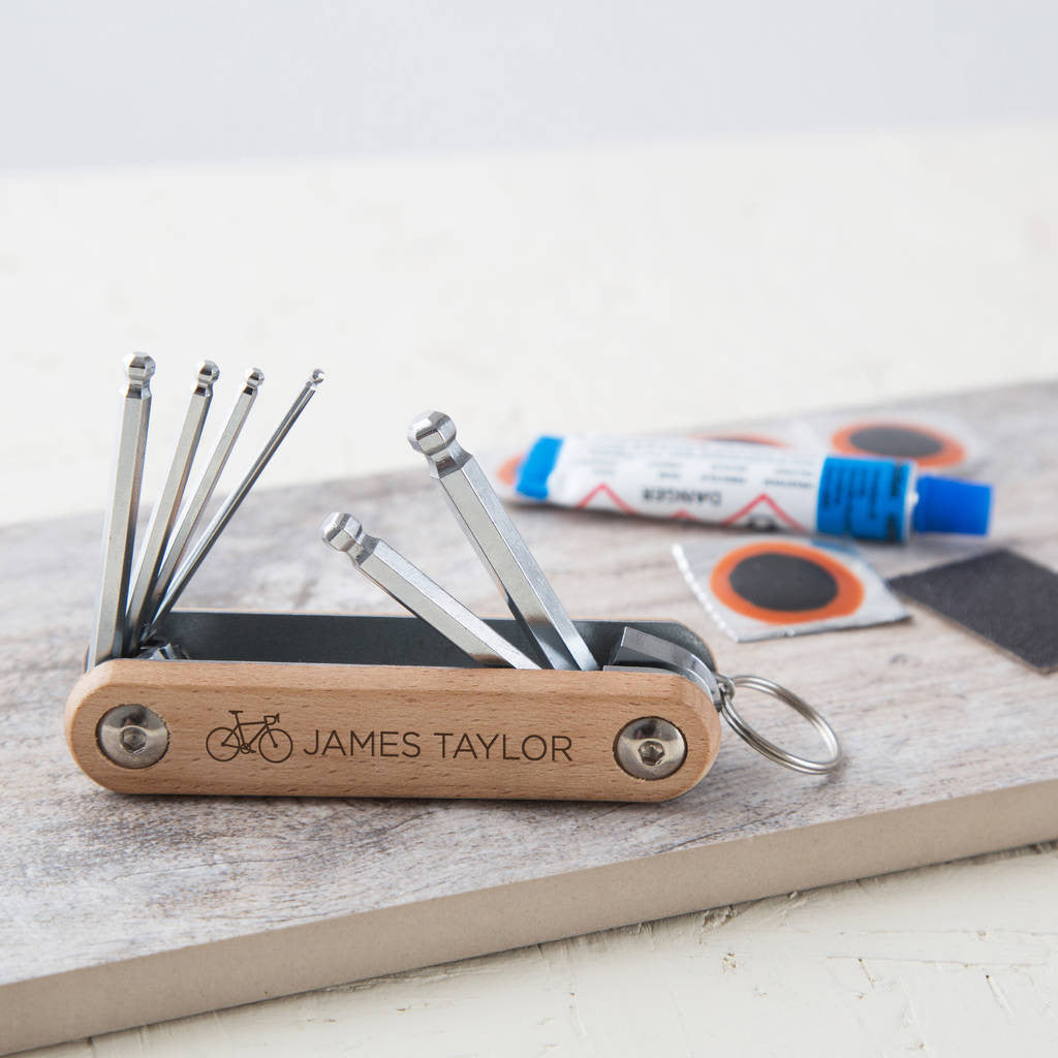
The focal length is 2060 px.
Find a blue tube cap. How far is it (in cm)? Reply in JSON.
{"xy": [952, 505], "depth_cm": 37.1}
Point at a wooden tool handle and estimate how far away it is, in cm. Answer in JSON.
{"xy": [389, 728], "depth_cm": 29.1}
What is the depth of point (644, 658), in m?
0.29
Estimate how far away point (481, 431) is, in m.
0.48
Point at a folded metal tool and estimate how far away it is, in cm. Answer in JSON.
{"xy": [415, 688], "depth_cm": 28.9}
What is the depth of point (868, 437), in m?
0.41
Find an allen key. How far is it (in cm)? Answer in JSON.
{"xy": [122, 512], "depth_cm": 29.0}
